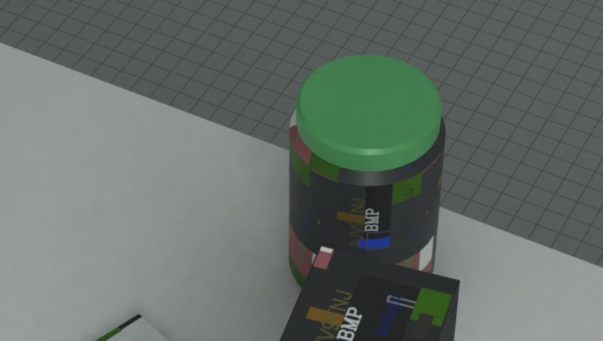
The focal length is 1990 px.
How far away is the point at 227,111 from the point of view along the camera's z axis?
2065 millimetres

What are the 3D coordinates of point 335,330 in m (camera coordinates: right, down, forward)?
(0.013, 0.060, 0.744)

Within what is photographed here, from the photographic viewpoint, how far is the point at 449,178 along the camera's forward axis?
2.00m

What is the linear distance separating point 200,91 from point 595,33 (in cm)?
43.6

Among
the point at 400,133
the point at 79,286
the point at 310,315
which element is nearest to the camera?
the point at 310,315

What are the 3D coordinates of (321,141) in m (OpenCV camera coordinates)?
(0.010, -0.014, 0.953)

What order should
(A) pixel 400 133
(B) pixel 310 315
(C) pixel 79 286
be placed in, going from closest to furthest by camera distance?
(B) pixel 310 315, (A) pixel 400 133, (C) pixel 79 286

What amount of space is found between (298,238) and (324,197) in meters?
0.05

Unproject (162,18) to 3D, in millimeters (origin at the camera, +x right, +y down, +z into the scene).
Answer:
(-152, -165, 2166)

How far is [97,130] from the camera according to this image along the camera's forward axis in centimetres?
112.7

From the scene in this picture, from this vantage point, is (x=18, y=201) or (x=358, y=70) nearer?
(x=358, y=70)

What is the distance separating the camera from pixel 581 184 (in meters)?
2.00

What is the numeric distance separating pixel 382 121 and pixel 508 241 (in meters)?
0.14

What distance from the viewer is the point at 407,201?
3.193 ft

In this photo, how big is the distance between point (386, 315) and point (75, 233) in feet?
1.17

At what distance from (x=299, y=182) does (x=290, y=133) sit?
0.96 inches

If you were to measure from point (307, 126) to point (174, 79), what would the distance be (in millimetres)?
1150

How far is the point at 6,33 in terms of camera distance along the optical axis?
2147 millimetres

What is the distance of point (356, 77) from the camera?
98.2 cm

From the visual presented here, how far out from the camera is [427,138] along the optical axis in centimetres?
95.8

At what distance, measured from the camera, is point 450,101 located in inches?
81.83

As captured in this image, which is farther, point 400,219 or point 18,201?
point 18,201
